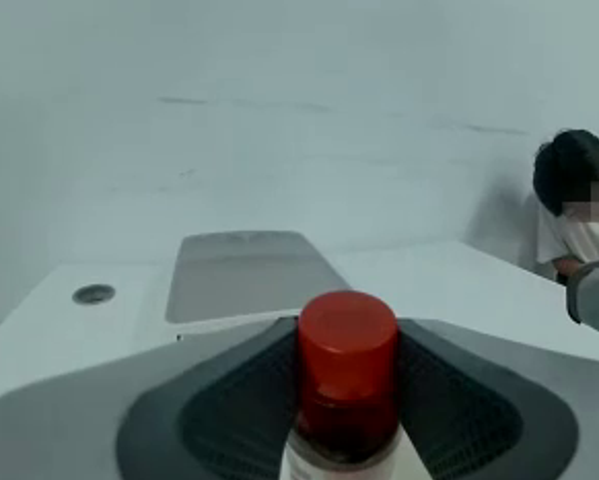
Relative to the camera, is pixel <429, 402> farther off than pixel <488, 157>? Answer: No
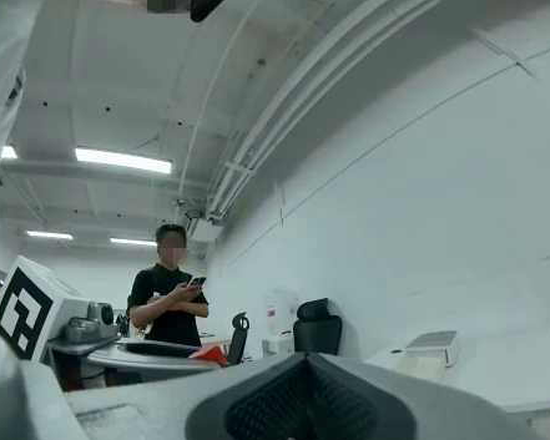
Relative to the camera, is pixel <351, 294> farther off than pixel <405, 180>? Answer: Yes
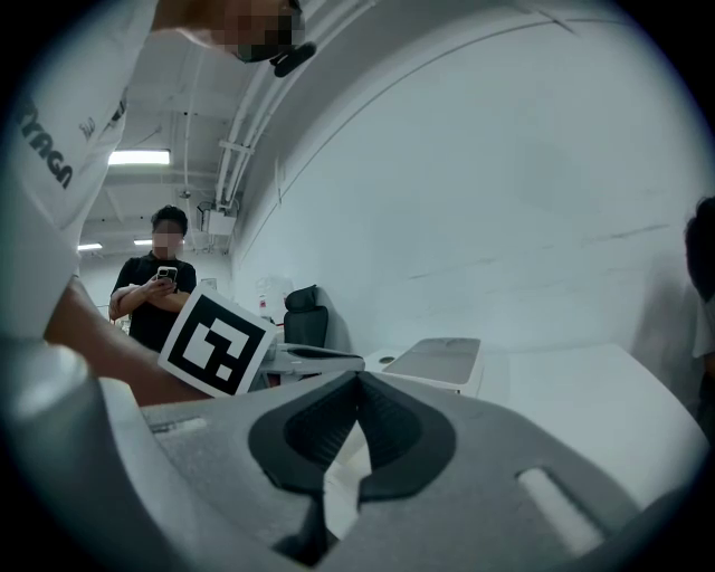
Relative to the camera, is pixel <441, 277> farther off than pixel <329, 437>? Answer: Yes
